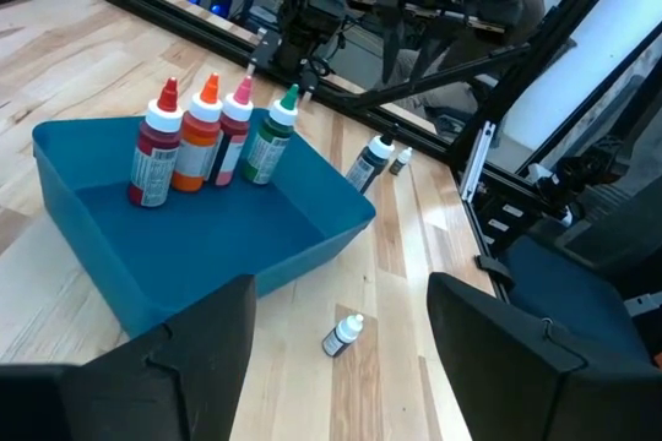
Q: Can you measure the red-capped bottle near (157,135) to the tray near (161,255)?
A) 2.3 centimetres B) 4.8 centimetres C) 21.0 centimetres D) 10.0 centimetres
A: D)
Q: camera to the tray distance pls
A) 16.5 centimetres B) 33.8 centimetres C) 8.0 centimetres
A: B)
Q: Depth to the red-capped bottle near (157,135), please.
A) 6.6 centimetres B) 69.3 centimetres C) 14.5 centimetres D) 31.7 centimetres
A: D)
